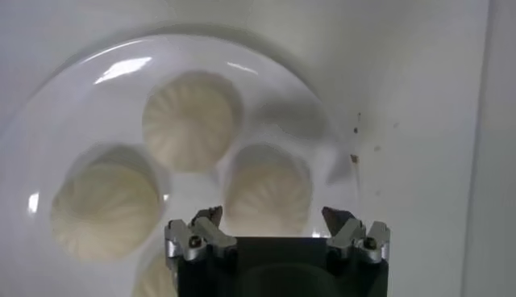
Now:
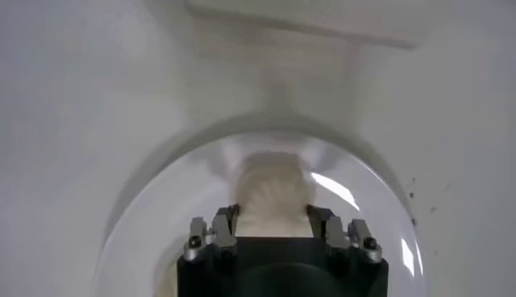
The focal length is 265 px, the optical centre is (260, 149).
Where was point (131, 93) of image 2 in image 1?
out of view
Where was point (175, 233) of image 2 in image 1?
[87, 140]
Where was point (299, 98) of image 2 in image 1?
[240, 12]
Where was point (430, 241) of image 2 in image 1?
[375, 180]
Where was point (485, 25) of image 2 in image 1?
out of view
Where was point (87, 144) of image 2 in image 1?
out of view
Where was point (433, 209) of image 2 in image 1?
[379, 146]
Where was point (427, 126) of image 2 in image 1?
[379, 57]
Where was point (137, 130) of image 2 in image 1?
[54, 27]
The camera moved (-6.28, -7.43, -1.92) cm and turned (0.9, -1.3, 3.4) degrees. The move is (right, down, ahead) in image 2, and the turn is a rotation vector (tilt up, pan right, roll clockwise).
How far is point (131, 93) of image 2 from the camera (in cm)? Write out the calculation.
In image 1: out of view, so can't triangulate
Estimated depth ≈ 25.5 cm
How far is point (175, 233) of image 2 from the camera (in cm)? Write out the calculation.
In image 1: (87, 140)
Lens distortion: small
Without the rotation = (87, 140) rotated by (-0.9, 1.3, -3.4) degrees = (95, 154)
Shift in x = 95 - 175 = -80 px
Pixels from centre = 95 - 260 = -165 px
Depth = (focal length · move right - pixels from centre · move ahead) / shift = (265 · (-6.28) - (-165) · (-1.92)) / (-80) = (-1664.2 - 316.8) / (-80) = -1981 / (-80) = 24.8 cm
